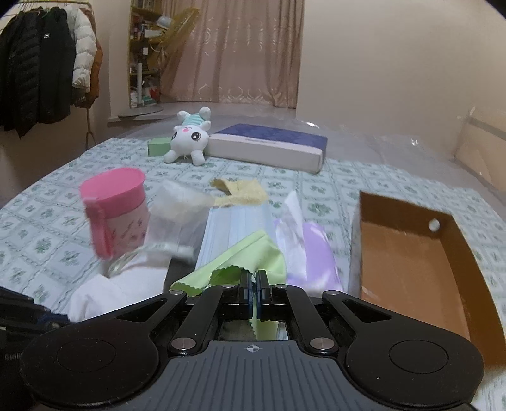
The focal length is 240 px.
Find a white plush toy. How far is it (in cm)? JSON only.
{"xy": [189, 136], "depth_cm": 63.3}
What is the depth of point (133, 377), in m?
0.04
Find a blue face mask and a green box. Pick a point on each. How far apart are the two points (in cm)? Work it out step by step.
Blue face mask: at (234, 227), depth ~ 31.1 cm
Green box: at (158, 147), depth ~ 69.8 cm
Difference in the image plane ~ 37.0 cm
Depth difference = 69.8 - 31.1 = 38.7 cm
Total distance = sqrt(difference in the image plane**2 + depth difference**2) = sqrt(37.0**2 + 38.7**2) = 53.5 cm
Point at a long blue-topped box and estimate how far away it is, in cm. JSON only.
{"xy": [268, 145], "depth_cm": 63.8}
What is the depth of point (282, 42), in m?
1.65
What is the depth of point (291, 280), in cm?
22.5
